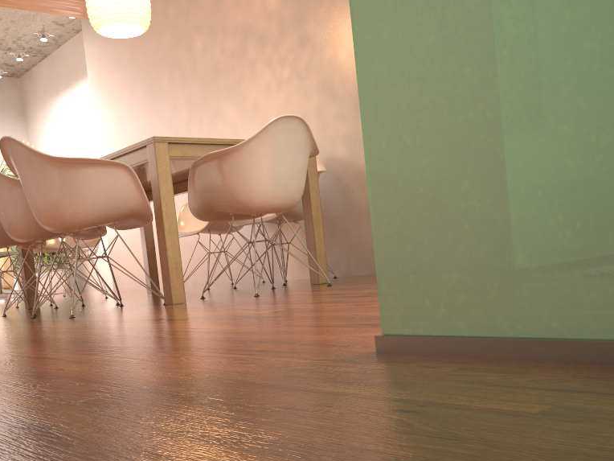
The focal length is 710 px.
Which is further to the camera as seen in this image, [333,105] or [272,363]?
[333,105]

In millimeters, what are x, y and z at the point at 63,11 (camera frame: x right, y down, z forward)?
(-2389, -2130, 7204)

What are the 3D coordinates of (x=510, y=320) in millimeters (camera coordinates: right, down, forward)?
(281, 124, 968)

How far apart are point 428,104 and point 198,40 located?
17.9 ft

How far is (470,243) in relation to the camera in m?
1.01

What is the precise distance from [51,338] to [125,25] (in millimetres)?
3373

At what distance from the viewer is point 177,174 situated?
15.4 ft

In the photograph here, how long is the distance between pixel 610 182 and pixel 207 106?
554 cm

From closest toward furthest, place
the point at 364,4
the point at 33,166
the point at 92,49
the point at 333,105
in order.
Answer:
the point at 364,4, the point at 33,166, the point at 333,105, the point at 92,49

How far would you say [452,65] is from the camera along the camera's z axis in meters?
1.03

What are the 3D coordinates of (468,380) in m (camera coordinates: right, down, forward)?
(0.19, 0.18, 0.84)

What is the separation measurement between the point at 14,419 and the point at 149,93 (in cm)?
631

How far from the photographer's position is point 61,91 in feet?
33.6

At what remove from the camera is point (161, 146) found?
11.4ft

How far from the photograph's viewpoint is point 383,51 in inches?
44.2

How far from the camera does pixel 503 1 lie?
959 millimetres

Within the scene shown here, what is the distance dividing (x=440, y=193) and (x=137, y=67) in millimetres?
6453

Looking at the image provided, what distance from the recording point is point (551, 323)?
0.92m

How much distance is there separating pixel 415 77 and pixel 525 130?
208 millimetres

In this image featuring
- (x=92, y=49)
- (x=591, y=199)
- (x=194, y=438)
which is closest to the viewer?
(x=194, y=438)

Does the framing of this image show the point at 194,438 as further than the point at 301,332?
No

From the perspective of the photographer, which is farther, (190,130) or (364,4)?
(190,130)

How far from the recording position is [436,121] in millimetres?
1050
